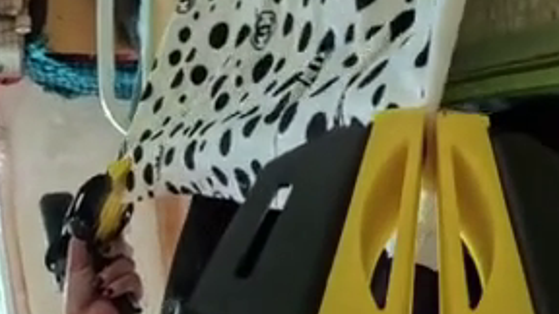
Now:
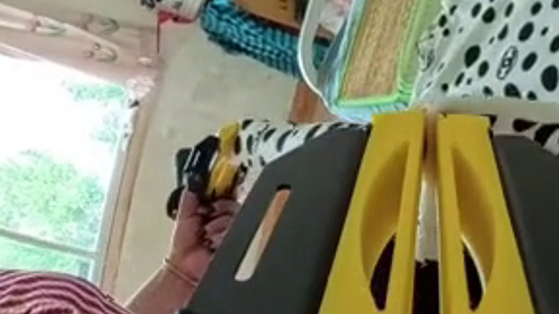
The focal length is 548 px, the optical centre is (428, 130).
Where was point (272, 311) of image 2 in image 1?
on the gripper
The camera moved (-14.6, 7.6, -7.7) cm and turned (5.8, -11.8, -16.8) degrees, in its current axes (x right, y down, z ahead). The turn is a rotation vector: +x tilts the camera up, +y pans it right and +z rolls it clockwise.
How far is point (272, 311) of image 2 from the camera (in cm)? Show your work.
Match in image 1: it moves with the camera, so can't triangulate
Estimated depth ≈ 7.5 cm
